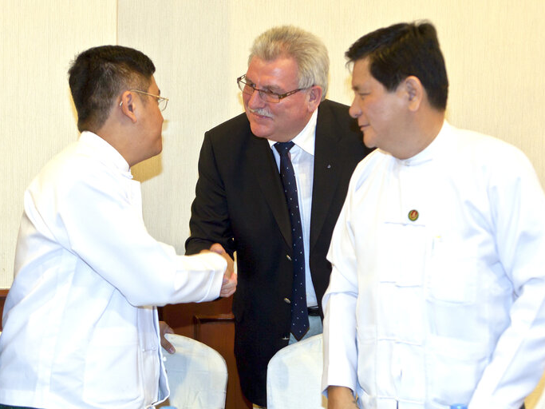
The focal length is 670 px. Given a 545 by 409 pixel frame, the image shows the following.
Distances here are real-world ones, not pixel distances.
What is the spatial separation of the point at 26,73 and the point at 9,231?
78 centimetres

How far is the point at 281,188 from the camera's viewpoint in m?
2.91

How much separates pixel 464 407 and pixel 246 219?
4.72ft

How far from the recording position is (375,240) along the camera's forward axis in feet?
6.38

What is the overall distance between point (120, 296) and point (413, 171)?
1.00 m

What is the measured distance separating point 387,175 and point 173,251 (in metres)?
0.76

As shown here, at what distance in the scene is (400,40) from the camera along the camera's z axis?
6.21 ft

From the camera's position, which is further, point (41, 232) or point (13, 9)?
point (13, 9)

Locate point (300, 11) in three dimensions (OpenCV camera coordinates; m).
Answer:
(0.16, -1.07, 3.70)

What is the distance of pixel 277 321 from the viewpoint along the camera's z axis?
291 cm

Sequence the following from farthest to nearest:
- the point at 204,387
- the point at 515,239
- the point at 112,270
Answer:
the point at 204,387 → the point at 112,270 → the point at 515,239

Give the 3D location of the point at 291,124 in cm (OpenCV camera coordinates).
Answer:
(8, -35, 288)

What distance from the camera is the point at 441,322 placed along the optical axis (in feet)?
5.89

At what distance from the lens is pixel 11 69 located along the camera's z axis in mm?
3253

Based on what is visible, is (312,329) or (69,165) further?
(312,329)

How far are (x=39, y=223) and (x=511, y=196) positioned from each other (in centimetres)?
138

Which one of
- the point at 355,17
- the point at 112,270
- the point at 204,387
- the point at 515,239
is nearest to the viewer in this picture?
the point at 515,239

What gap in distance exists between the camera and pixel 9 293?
216cm

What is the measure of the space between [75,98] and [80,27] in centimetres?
110

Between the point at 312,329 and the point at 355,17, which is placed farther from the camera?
the point at 355,17

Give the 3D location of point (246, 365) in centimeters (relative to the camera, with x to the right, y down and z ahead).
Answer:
(-12, 73, 303)

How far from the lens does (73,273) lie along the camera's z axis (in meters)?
2.08

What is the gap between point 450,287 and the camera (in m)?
1.78
